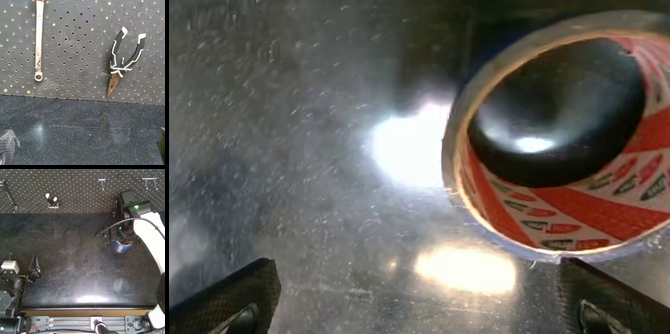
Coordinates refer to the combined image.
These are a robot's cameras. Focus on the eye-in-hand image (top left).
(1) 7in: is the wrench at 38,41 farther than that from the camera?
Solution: Yes
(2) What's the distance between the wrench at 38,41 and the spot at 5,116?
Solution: 6.5in
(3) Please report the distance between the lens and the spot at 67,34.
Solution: 11.9in
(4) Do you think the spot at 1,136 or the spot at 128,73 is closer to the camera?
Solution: The spot at 1,136
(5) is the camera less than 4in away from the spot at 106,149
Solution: No
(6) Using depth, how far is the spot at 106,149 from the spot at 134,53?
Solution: 7.3in
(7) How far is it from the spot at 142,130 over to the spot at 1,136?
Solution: 11.5in
